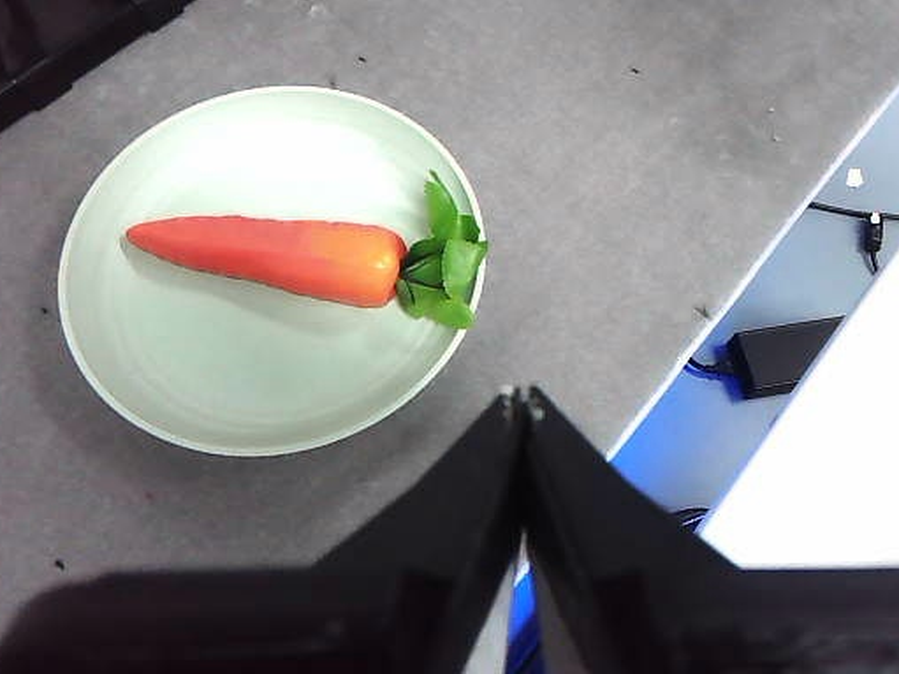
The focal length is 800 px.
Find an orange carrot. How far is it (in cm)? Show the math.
Pixel: (338, 261)
Edge pixels: (126, 235), (399, 270)
Apparent size = sqrt((399 - 126)^2 + (270 - 235)^2) = 275 px
Real size ≈ 13.4 cm
Depth = focal length * real size / apparent size = 800 * 13.4 / 275 = 39.0 cm
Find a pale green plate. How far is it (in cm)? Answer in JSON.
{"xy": [217, 365], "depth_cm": 38.2}
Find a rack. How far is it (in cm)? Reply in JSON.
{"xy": [44, 0], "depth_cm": 46.3}
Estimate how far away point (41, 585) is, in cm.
34.1
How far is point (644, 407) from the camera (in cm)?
39.1
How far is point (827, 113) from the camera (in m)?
0.48
